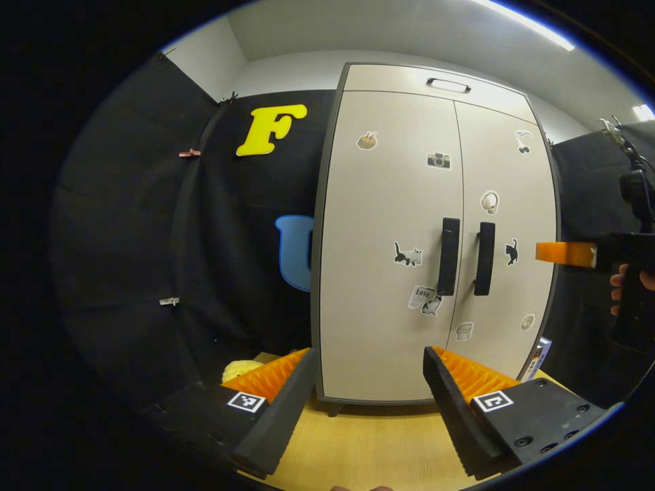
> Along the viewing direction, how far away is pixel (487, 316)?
33.0 cm.
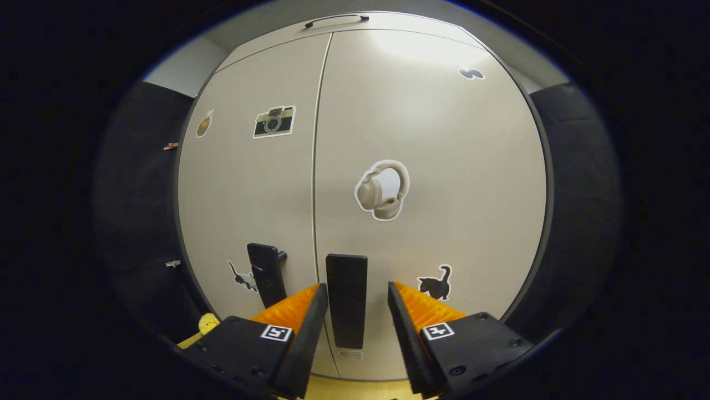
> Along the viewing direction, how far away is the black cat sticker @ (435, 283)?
14.9 cm.
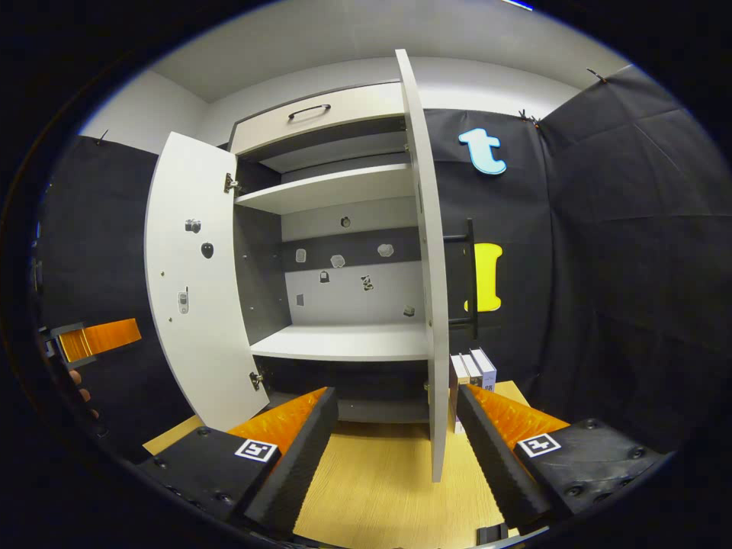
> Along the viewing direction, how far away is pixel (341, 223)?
75.7 cm.
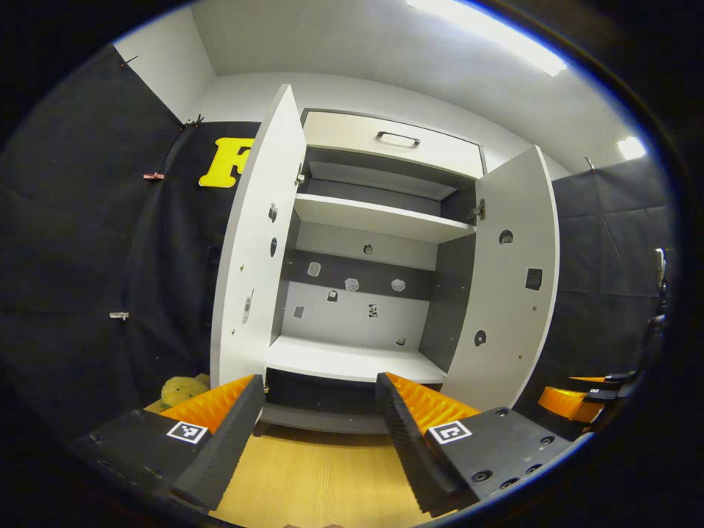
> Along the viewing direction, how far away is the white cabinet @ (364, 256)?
84.0 cm.
